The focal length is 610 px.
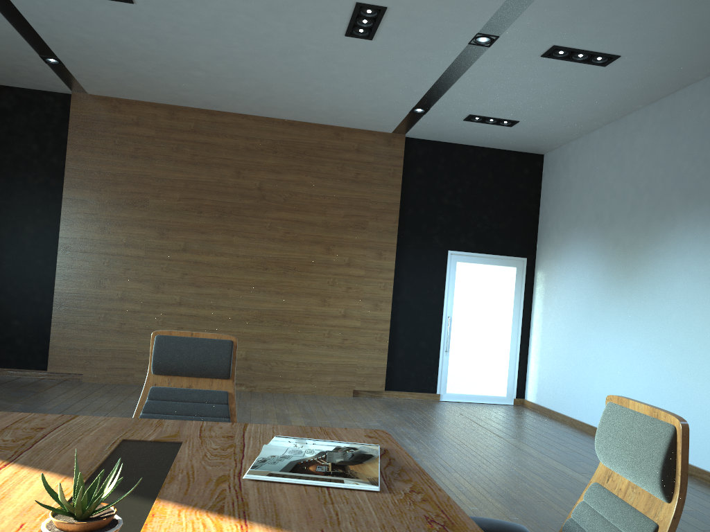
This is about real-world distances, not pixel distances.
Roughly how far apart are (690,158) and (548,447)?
3164mm

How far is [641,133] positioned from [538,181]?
234cm

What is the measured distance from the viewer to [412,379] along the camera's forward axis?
8.75 meters

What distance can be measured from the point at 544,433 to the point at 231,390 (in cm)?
510

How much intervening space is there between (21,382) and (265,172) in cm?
404

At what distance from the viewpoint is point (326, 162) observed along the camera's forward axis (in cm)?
844

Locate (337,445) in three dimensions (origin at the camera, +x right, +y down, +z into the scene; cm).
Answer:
(-6, 54, 218)

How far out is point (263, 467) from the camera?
183cm

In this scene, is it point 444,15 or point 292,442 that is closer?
point 292,442

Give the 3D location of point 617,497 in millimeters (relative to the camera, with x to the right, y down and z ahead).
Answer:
(705, 547, 1649)

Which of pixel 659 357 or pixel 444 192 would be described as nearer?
pixel 659 357

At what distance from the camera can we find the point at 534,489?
4713 mm

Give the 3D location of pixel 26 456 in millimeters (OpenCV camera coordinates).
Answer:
(-963, 474, 1798)

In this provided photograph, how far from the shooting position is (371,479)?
5.93ft

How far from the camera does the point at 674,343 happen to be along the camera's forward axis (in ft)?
19.5

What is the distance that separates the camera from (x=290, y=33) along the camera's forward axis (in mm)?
5600

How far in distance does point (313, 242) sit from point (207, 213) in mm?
1463

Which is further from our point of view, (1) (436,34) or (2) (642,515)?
(1) (436,34)

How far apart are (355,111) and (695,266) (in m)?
4.28

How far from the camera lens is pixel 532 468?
5349 millimetres

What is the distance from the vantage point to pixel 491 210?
8928 millimetres

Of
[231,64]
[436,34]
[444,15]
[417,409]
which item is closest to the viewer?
[444,15]

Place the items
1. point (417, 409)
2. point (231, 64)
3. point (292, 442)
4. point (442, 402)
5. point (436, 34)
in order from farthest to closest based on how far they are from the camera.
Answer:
point (442, 402) → point (417, 409) → point (231, 64) → point (436, 34) → point (292, 442)
